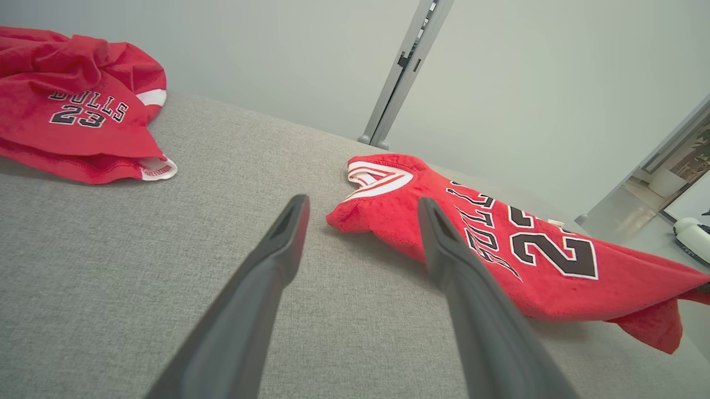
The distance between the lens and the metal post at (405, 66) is 30 in.
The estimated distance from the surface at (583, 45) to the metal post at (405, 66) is 20 in.
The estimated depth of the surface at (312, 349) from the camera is 7 in.
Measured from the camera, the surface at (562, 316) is 10 in away.
